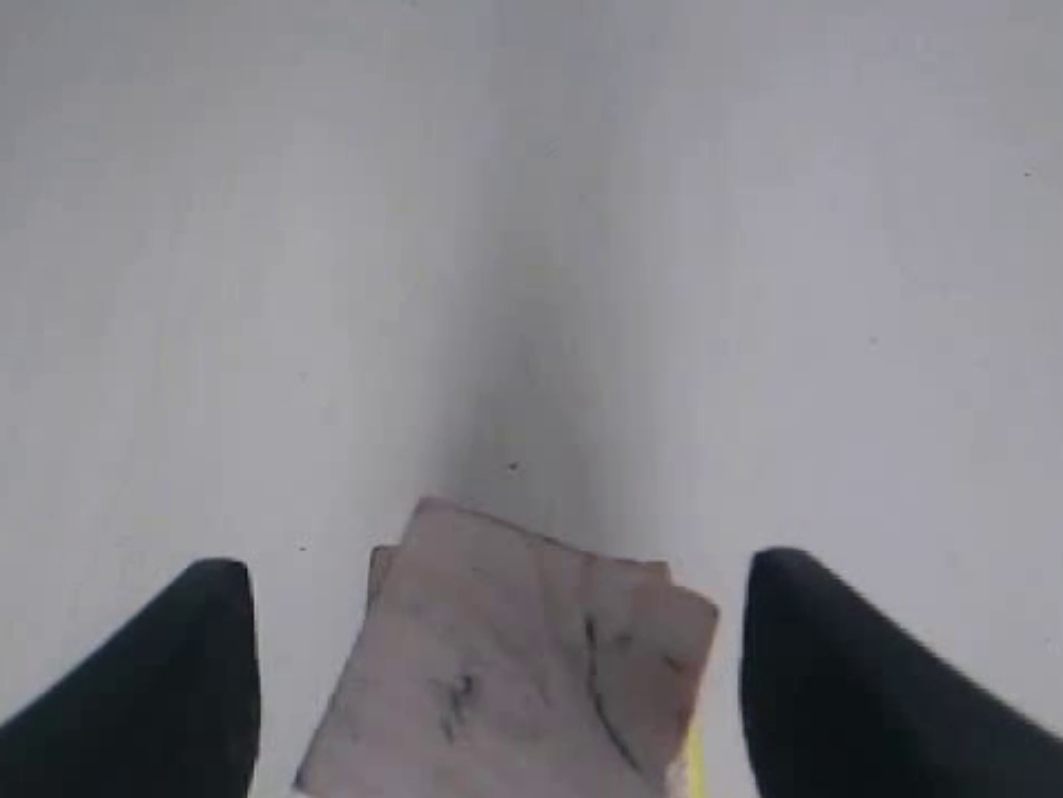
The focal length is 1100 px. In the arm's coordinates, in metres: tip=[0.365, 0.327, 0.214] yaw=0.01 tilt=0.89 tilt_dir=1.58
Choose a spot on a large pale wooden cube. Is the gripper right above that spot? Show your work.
Large pale wooden cube: at (498, 741)
Going straight down, the gripper lands at: (497, 665)
Offset right in the picture ≈ 0.000 m
Offset up in the picture ≈ -0.009 m
Picture right, in the arm's axes = (cos(yaw), sin(yaw)) = (cos(0.01), sin(0.01)) = (1.000, 0.010)
Picture up, in the arm's axes = (-sin(yaw), cos(yaw)) = (-0.010, 1.000)
Move = offset right × picture right + offset up × picture up = 0.000 × (1.000, 0.010) + (-0.009) × (-0.010, 1.000) = (0.000, -0.009) m
New position = tip + move = (0.365, 0.327) + (0.000, -0.009) = (0.365, 0.318) m
Length of the move = √(0.000² + (-0.009)²) = 0.009 m
Lined up (within 0.02 m)? 0.009 < 0.02, so yes
